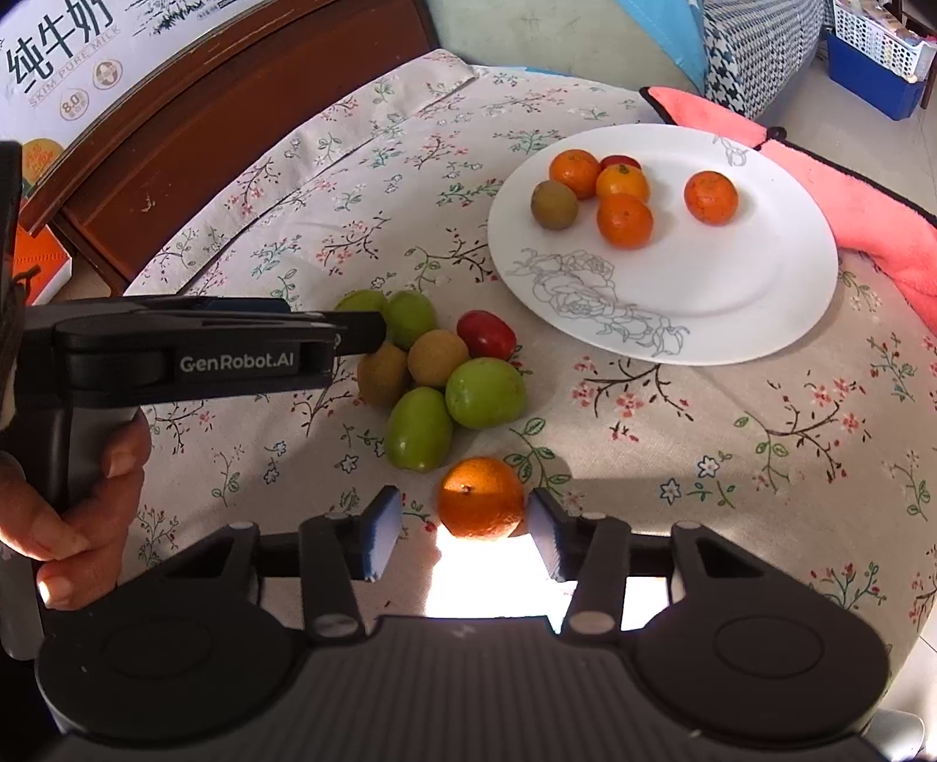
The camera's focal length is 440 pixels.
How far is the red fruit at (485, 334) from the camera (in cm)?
20.1
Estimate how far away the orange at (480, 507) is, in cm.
16.3
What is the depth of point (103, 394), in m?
0.082
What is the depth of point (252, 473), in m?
0.214
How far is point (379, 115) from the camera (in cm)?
36.9
